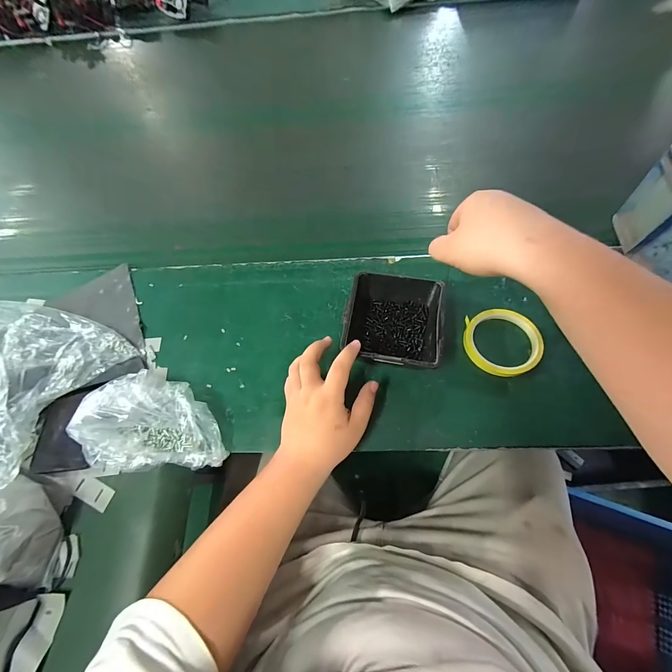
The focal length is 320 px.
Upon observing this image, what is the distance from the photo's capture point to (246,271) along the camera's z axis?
1.691ft

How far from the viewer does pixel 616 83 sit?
765mm

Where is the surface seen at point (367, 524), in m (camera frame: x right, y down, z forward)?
(0.048, 0.287, 0.491)

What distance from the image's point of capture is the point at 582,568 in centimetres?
43.5

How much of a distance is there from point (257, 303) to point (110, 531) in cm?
33.1

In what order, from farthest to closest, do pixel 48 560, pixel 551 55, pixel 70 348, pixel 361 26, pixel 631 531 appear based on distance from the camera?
pixel 551 55 → pixel 361 26 → pixel 631 531 → pixel 70 348 → pixel 48 560

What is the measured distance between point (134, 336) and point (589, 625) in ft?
2.399

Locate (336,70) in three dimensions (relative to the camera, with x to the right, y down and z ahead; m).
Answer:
(0.002, -0.599, 0.727)

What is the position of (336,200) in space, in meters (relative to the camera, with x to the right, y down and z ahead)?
(0.002, -0.340, 0.810)

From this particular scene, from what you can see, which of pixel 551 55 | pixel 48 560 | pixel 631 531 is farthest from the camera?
pixel 551 55

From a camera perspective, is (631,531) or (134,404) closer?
(134,404)

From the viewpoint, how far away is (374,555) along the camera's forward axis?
1.380 ft

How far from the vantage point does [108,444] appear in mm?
382

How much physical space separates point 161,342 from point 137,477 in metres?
0.184

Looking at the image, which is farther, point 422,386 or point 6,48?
point 6,48

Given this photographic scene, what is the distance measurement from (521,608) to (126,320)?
2.118ft

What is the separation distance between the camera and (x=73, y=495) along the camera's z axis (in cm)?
38.7

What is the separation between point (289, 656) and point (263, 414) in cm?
24.4

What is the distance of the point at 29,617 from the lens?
1.100 ft

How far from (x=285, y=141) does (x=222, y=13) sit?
59.5cm

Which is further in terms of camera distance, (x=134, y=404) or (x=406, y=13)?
(x=406, y=13)

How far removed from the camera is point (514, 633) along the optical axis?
35.0 cm

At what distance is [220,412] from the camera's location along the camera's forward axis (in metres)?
0.424
